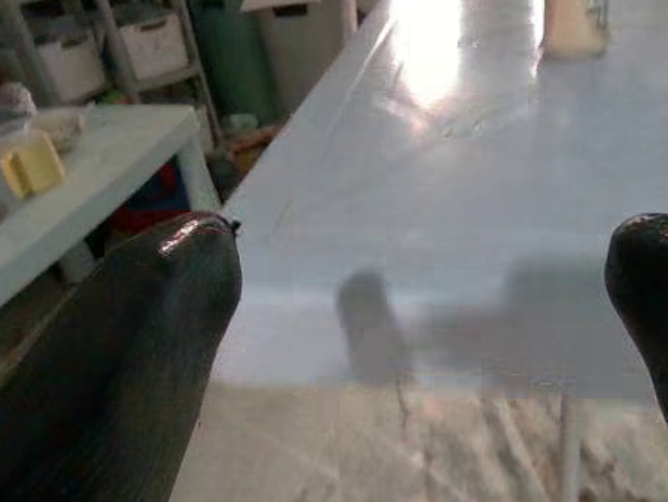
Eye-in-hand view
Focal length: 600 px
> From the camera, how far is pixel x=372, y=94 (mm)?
360 mm
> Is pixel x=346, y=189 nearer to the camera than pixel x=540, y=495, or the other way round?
Pixel x=346, y=189
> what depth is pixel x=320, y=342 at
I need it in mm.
201 mm
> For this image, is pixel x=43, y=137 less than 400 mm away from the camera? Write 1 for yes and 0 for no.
0
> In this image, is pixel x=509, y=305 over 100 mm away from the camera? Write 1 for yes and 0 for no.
1
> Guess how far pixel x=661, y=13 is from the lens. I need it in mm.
434 mm
